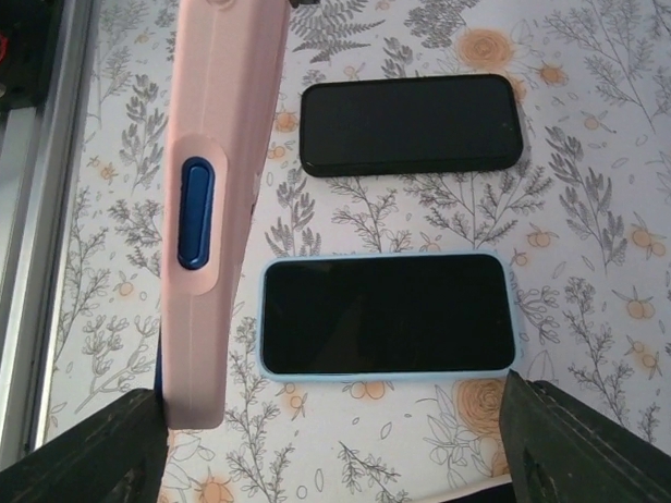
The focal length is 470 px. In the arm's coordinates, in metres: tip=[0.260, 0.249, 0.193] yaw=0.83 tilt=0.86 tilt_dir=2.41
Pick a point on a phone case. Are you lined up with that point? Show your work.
Phone case: at (417, 377)
Where the gripper would land if lowered vertically: (354, 439)
Gap right in the image ≈ 0.036 m
Gap up in the image ≈ 0.032 m
Image right, in the arm's axes = (cos(yaw), sin(yaw)) = (cos(0.83), sin(0.83)) = (0.675, 0.738)
Image up, in the arm's axes = (-sin(yaw), cos(yaw)) = (-0.738, 0.675)
Move = gap right × image right + gap up × image up = 0.036 × (0.675, 0.738) + 0.032 × (-0.738, 0.675) = (0.001, 0.048) m
Goal = tip + move = (0.260, 0.249) + (0.001, 0.048) = (0.261, 0.297) m
Length of the move = √(0.001² + 0.048²) = 0.048 m
Lined up (within 0.02 m)? 0.048 ≥ 0.02, so no
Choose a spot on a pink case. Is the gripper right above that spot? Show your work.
Pink case: at (234, 13)
Where the gripper would land if lowered vertically: (354, 439)
Gap right in the image ≈ -0.013 m
Gap up in the image ≈ 0.049 m
Image right, in the arm's axes = (cos(yaw), sin(yaw)) = (cos(0.83), sin(0.83)) = (0.675, 0.738)
Image up, in the arm's axes = (-sin(yaw), cos(yaw)) = (-0.738, 0.675)
Move = gap right × image right + gap up × image up = -0.013 × (0.675, 0.738) + 0.049 × (-0.738, 0.675) = (-0.045, 0.023) m
Goal = tip + move = (0.260, 0.249) + (-0.045, 0.023) = (0.215, 0.272) m
Length of the move = √((-0.045)² + 0.023²) = 0.051 m
Lined up (within 0.02 m)? 0.051 ≥ 0.02, so no
